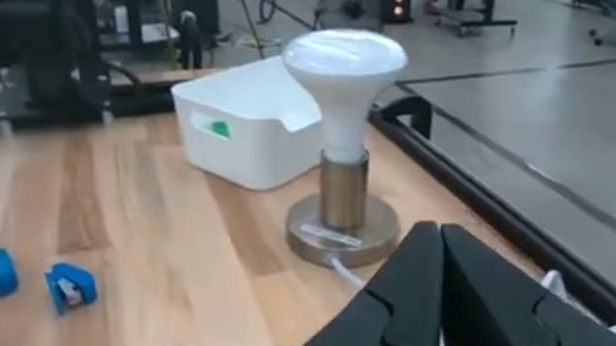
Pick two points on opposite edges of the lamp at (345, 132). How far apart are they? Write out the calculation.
Actual size: about 18.3 cm
Endpoints: (345, 30), (345, 265)
Size in the image = 265 - 30 = 235 px
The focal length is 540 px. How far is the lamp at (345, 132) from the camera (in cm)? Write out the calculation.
Distance from the camera = focal length * actual size / size in the image = 540 * 18.3 / 235 = 42.1 cm
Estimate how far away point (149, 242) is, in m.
0.45
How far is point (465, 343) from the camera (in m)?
0.08
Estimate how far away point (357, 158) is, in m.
0.44
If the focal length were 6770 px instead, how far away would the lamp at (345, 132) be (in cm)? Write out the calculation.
Distance from the camera = focal length * actual size / size in the image = 6770 * 18.3 / 235 = 527.2 cm
